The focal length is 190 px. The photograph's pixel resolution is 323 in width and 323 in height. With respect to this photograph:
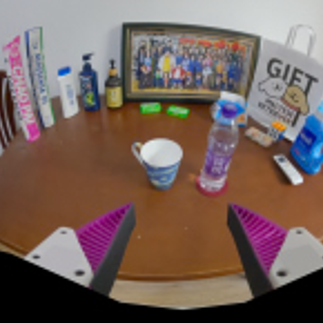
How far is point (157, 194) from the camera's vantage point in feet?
1.598

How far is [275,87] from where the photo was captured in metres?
0.616

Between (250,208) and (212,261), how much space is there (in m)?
0.178

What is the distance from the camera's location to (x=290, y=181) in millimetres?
509

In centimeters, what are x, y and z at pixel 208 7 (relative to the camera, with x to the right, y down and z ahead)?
(18.2, -64.2, 61.3)

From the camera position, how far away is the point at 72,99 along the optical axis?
695 millimetres

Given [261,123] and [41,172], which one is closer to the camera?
[41,172]

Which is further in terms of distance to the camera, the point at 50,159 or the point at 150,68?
the point at 150,68

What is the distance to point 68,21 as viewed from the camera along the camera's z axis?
613 millimetres

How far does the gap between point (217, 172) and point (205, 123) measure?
0.343 metres

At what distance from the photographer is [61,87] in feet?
2.081

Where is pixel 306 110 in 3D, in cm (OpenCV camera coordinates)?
(51.6, -16.7, 53.7)

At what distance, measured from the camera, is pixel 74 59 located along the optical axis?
0.747m

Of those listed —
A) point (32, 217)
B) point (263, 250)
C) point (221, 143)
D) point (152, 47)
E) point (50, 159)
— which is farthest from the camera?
point (152, 47)

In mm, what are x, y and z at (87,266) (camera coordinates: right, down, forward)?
(-34, 49, 74)

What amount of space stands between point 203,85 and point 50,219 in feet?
2.518

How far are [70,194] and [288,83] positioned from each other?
2.624 feet

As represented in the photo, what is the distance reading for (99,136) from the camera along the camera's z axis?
25.39 inches

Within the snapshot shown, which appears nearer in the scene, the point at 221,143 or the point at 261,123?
the point at 221,143

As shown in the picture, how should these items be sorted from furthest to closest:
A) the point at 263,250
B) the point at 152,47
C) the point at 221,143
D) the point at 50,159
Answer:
the point at 152,47
the point at 50,159
the point at 221,143
the point at 263,250

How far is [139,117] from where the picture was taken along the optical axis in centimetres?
74.4

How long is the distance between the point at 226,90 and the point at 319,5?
78.4 cm

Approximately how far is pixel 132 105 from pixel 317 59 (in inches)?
41.38
